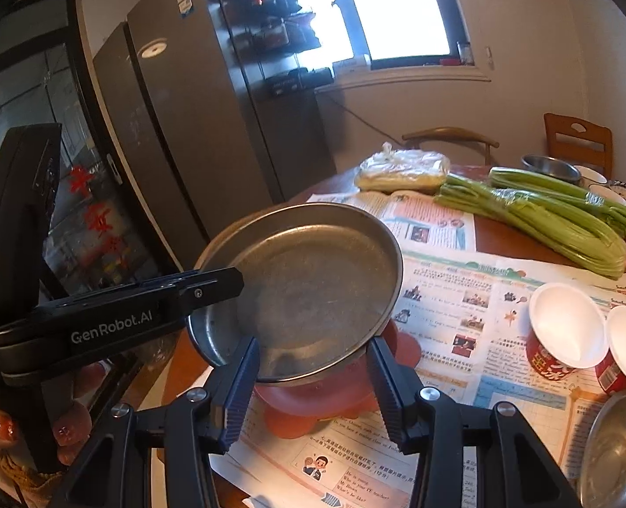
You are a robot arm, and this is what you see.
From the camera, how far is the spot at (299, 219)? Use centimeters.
20.5 cm
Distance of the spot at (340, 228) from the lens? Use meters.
0.196 m
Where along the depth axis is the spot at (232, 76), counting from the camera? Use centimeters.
75.0 cm
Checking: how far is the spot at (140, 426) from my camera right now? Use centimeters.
5.9 cm
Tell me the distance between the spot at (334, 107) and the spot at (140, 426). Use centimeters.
151.8 cm
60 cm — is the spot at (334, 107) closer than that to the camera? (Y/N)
N
